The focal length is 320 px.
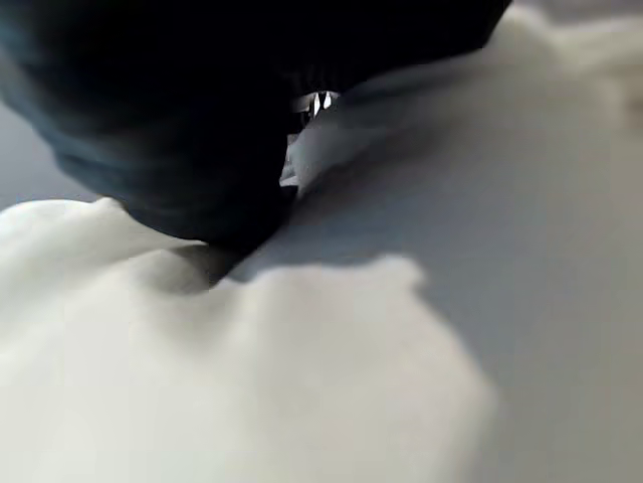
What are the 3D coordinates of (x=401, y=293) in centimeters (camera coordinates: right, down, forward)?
(2.1, 0.8, 7.1)

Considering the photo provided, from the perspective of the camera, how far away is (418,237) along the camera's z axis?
0.080 m

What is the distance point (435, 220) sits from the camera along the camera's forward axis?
0.270 feet

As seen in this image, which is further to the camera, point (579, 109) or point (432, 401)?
point (579, 109)

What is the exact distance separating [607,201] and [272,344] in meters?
0.087

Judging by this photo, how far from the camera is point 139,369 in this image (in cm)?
6.9

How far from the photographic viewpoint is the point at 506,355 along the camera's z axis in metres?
0.060

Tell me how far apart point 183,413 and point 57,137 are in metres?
0.065

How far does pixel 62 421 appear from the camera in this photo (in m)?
0.064

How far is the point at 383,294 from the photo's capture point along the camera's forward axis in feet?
0.236

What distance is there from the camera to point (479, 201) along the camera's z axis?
0.084 meters

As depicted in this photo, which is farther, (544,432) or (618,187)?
(618,187)

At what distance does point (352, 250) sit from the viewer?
0.267 feet

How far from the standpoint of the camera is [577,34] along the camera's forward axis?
0.126 m

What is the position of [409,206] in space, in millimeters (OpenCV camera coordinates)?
(28, -14, 87)

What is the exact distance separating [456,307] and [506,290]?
11 millimetres

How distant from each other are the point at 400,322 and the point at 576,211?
52 mm

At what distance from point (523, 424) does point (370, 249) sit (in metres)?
0.045

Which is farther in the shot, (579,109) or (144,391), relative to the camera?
(579,109)

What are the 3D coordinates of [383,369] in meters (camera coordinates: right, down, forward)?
(0.015, 0.022, 0.061)

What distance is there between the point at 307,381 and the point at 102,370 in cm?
4.6
